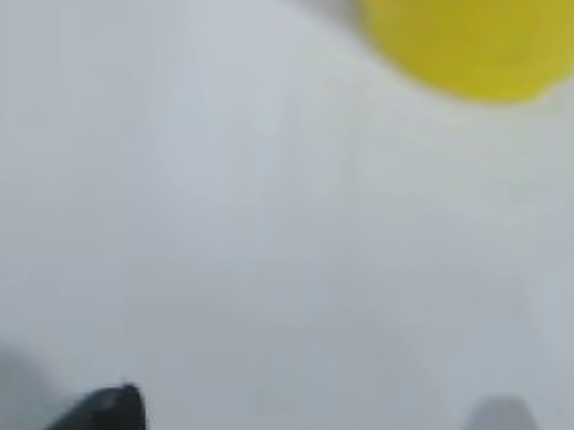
[request] Report the depth value at point (467, 402). Tell me briefly.
[reply] 14.8 cm.
[request] How far into the scene is point (415, 315), counting from the camera? Tell me briefly.
[reply] About 15.5 cm from the camera.
[request] Not the pixel distance, the real one: how far is point (467, 402) from point (492, 283)? Tell me briefly.
[reply] Roughly 2.2 cm.
[request] How far off is point (389, 418) from whoever took this picture? Tell me briefly.
[reply] Roughly 14.5 cm.
[request] What is the distance between point (467, 51) and point (415, 315), measured point to point? Answer in a sentence.
[reply] I'd say 5.0 cm.
[request] camera to point (482, 394) longer than camera to point (467, 51)?
[reply] No
[request] Tell me the distance from the viewpoint to point (100, 160). Tell me briefly.
[reply] Roughly 16.6 cm.
